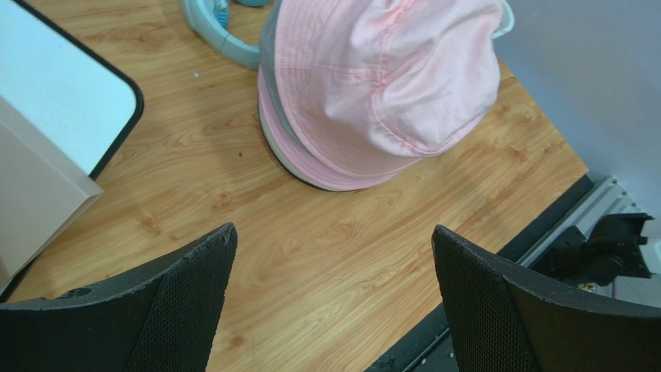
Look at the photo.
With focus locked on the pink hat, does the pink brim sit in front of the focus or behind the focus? behind the focus
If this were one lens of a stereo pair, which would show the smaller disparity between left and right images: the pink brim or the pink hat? the pink brim
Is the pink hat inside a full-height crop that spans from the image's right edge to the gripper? yes
